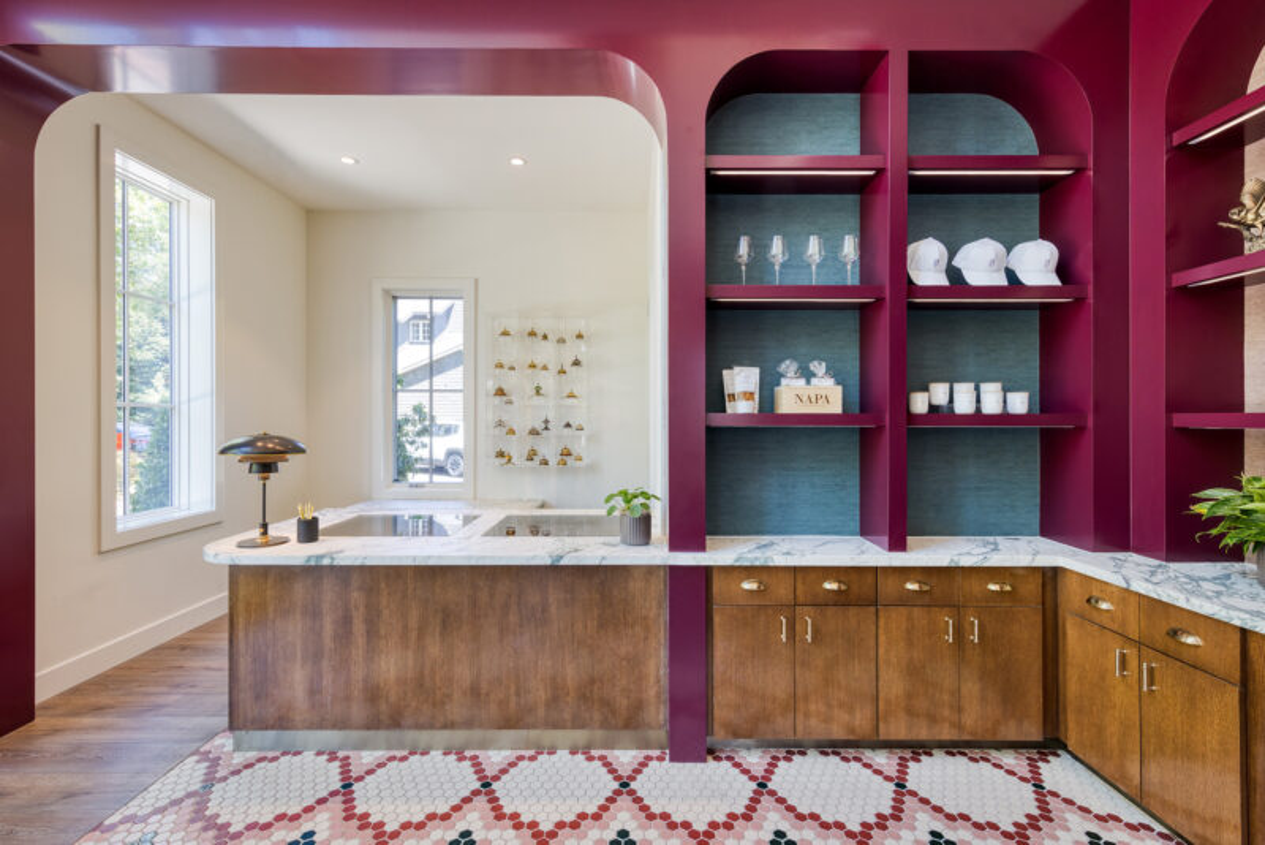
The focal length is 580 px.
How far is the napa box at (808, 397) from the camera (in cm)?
240.6
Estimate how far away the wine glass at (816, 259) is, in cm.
240.8
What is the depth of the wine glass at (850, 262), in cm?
241.0
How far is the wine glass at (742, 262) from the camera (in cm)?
240.2
